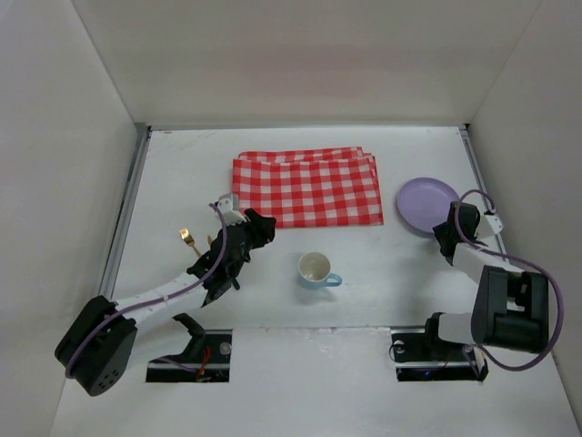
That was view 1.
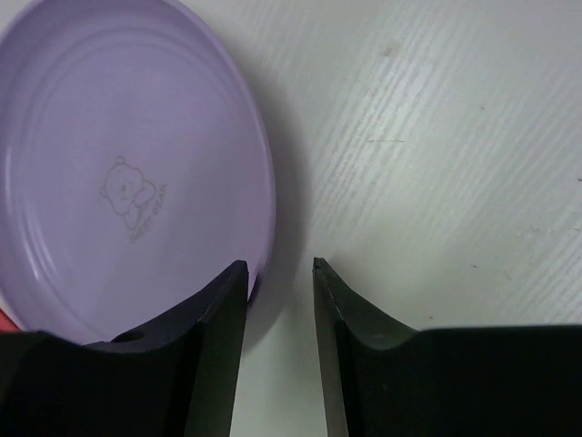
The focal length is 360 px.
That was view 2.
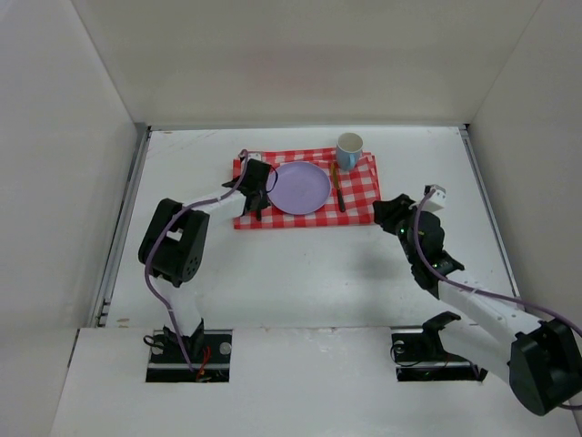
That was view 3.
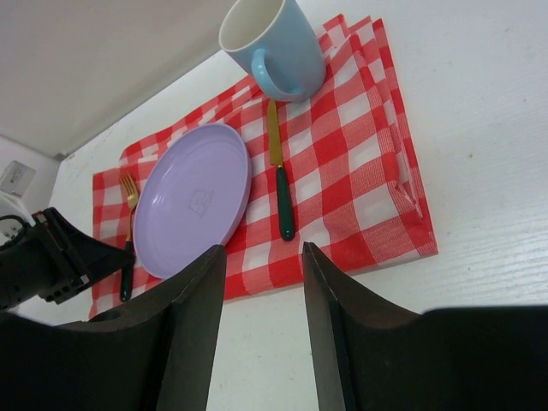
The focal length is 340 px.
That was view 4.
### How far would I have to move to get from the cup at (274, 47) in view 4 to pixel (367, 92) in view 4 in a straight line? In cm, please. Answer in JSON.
{"value_cm": 9.6}

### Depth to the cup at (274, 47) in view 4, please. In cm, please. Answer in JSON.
{"value_cm": 30.5}

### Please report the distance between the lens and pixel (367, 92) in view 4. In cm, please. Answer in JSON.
{"value_cm": 31.7}

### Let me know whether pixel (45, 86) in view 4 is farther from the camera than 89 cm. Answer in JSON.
{"value": false}

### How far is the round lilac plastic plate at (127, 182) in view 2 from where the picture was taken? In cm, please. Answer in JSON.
{"value_cm": 19.3}

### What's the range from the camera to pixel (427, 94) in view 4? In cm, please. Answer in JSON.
{"value_cm": 30.0}

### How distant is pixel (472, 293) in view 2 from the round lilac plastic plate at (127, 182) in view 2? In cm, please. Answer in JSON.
{"value_cm": 17.6}

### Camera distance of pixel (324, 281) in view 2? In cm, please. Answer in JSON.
{"value_cm": 11.3}

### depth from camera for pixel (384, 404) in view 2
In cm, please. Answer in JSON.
{"value_cm": 4.5}

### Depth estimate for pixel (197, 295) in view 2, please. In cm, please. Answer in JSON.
{"value_cm": 10.3}

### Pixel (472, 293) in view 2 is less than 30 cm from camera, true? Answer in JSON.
{"value": true}

